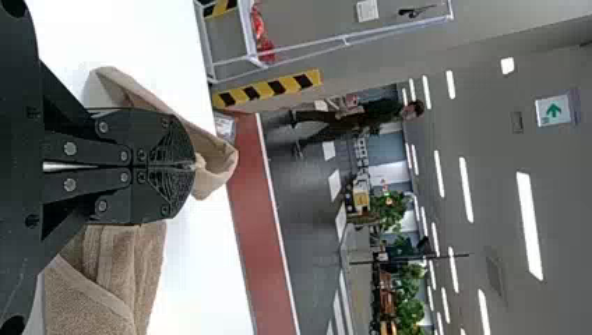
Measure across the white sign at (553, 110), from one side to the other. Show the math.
True span: about 21.6 cm
Edge pixels: (551, 98), (556, 124)
Span in the image = sqrt((556 - 551)^2 + (124 - 98)^2) = 26 px
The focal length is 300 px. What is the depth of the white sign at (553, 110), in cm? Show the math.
Depth = focal length * true span / span in the image = 300 * 21.6 / 26 = 249.2 cm
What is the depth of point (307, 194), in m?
4.628
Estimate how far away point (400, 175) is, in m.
12.256
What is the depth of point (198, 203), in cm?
46.1
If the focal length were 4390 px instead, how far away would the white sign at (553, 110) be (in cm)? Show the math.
Depth = focal length * true span / span in the image = 4390 * 21.6 / 26 = 3647.1 cm
